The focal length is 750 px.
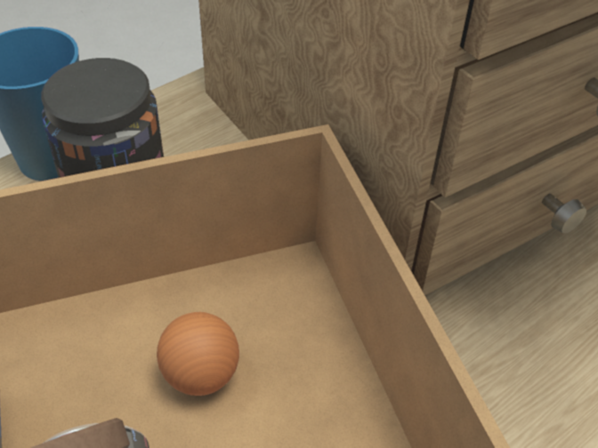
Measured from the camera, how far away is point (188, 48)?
211.9cm

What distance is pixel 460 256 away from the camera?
22.47 inches

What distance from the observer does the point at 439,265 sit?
560 mm

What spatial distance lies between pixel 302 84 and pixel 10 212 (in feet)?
0.775

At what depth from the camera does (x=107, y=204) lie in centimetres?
52.2

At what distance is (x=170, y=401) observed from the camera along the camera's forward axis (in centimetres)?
51.9

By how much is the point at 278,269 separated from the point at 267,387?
4.25 inches

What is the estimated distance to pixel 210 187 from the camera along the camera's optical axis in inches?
21.39

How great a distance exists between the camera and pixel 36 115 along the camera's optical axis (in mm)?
604

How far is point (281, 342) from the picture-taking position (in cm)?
55.6

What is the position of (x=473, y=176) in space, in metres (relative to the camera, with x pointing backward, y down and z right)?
(-0.503, -0.032, 0.116)

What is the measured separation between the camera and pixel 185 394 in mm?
523

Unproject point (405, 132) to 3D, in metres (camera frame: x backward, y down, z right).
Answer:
(-0.486, -0.059, 0.068)

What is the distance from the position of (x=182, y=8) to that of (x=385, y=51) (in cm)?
192.0

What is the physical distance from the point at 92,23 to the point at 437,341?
201.7cm

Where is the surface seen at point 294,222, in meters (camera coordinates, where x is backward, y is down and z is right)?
(-0.601, -0.001, -0.003)
